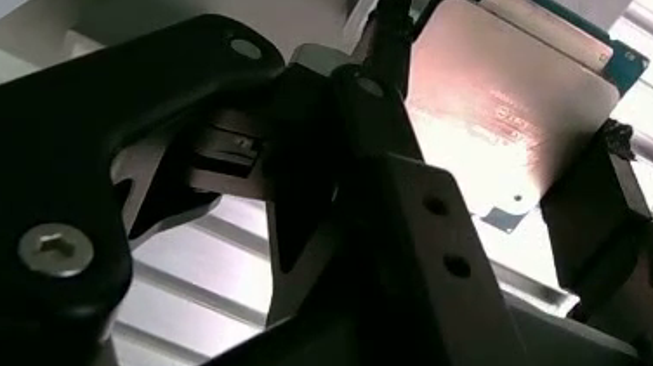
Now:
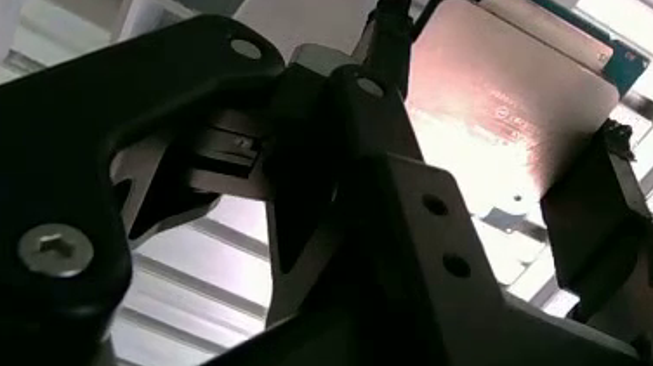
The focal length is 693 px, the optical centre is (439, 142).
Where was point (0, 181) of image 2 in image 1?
on the gripper
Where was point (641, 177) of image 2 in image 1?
out of view
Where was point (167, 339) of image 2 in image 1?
out of view
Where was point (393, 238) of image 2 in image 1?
on the gripper
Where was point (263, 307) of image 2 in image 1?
out of view
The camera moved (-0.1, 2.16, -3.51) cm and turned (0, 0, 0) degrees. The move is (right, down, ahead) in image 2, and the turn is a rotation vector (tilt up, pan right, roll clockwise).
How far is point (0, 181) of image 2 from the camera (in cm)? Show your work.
Same point in image 1: it moves with the camera, so can't triangulate
Depth by eye ≈ 6.7 cm
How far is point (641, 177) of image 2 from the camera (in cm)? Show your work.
Same point in image 1: out of view, so can't triangulate
Depth by eye ≈ 30.9 cm
